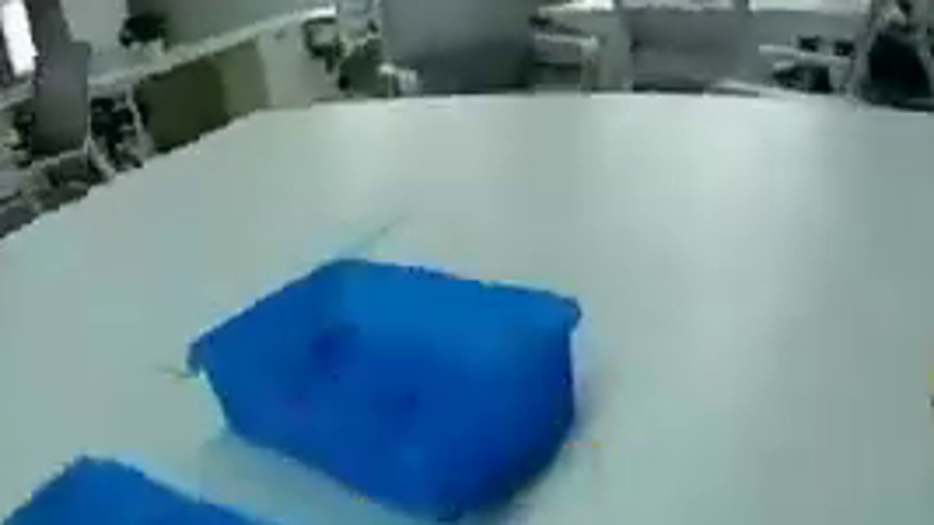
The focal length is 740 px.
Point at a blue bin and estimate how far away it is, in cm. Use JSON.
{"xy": [411, 383], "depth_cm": 39.8}
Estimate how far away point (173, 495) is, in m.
0.266
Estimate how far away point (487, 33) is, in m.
2.061
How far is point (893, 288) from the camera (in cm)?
40.1
